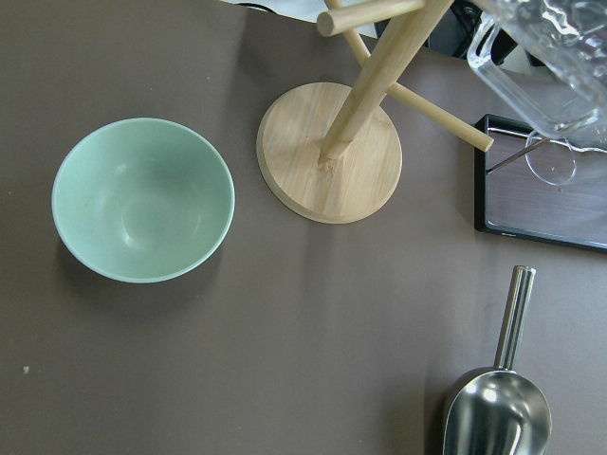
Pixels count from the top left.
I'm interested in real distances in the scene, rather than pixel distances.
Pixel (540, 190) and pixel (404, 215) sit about 0.166 m from each other.
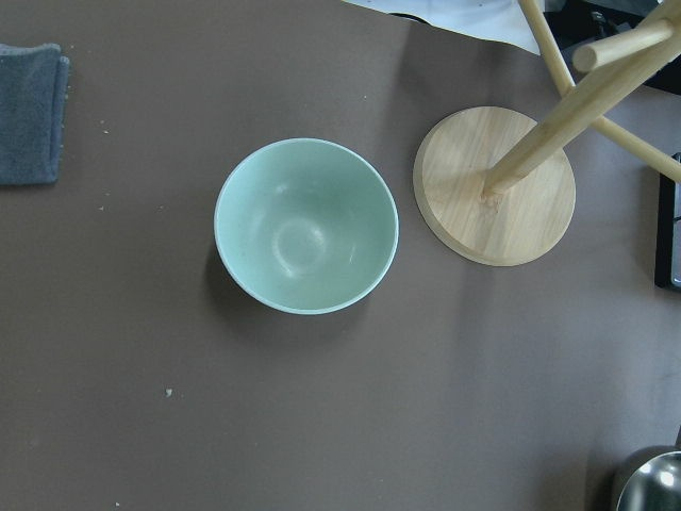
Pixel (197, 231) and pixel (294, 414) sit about 0.166 m from each other.
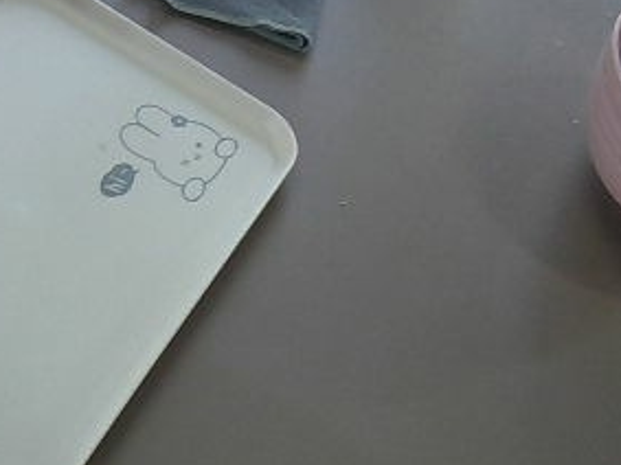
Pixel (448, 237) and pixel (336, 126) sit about 0.106 m from each other.
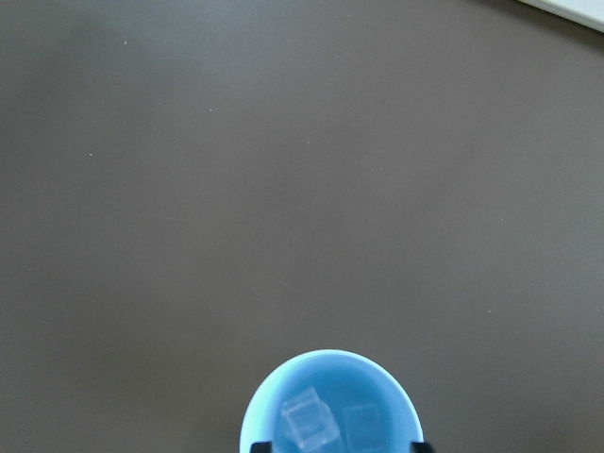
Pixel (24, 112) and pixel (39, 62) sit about 0.051 m from each other.
